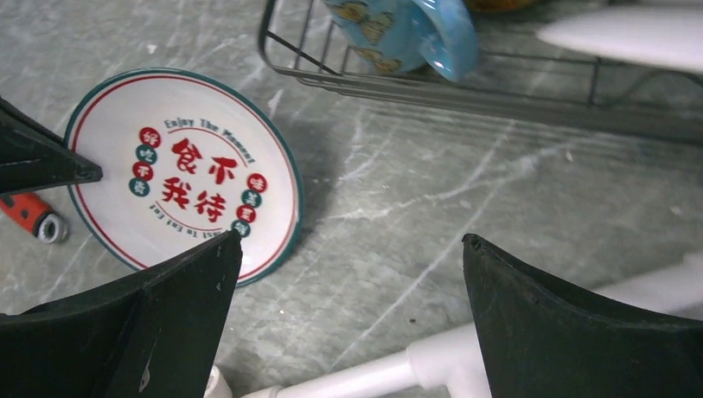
The distance between the lens and the teal mug located at (405,18) is 232 mm.
Of the point at (601,291) and the point at (157,200), the one with the larger depth is the point at (157,200).
distance from the point at (601,291) to the teal mug located at (405,18) is roughly 220 mm
The distance between the lens and the point at (552,293) is 84 mm.
Measured from the camera, the point at (657,249) is 251 mm away.
Relative to the camera, the point at (278,62) sits at a depth of 367 mm.
